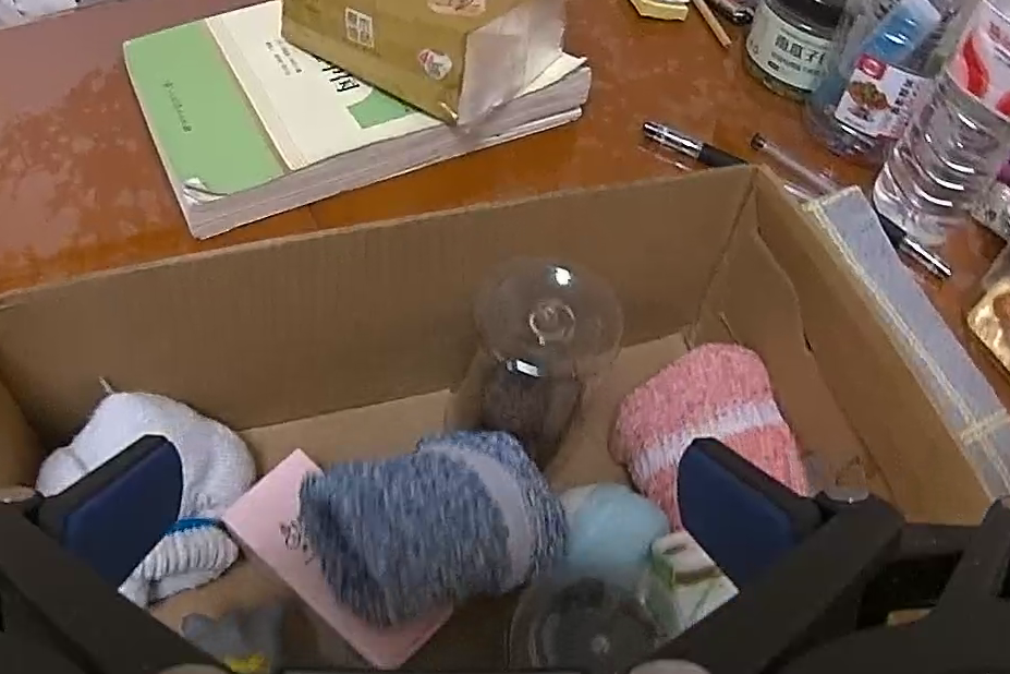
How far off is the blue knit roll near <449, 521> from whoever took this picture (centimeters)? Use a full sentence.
From where the picture was taken, the blue knit roll near <449, 521> is about 23.2 centimeters away.
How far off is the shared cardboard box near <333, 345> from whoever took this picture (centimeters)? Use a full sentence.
From where the picture was taken, the shared cardboard box near <333, 345> is about 28.9 centimeters away.
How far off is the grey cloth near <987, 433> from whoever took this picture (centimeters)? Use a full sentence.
From where the picture was taken, the grey cloth near <987, 433> is about 33.1 centimeters away.
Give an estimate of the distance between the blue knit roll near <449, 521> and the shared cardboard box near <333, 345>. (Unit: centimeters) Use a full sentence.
Taking depth into account, the blue knit roll near <449, 521> and the shared cardboard box near <333, 345> are 8.4 centimeters apart.
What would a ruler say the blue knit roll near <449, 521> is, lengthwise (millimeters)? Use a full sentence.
The estimate for the length of the blue knit roll near <449, 521> is 76 millimeters.
